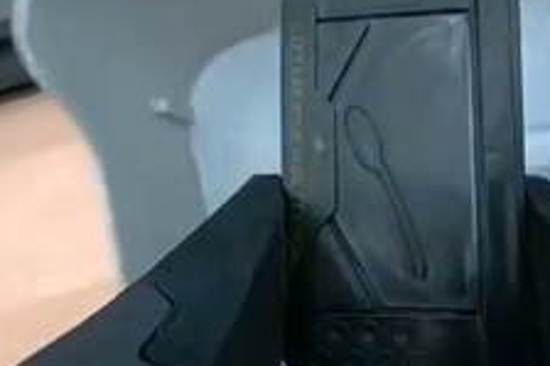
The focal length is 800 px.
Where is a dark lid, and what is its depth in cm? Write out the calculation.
Location: (401, 126)
Opposite edges: (283, 176), (524, 170)
Span in pixels = √((524 − 283)² + (176 − 170)²) = 241 px
Physical span ≈ 2.9 cm
Depth = focal length × physical span ÷ span in pixels = 800 × 2.9 ÷ 241 = 9.6 cm
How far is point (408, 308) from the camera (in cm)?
9.3
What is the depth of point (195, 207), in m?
0.23
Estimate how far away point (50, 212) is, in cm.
24.8
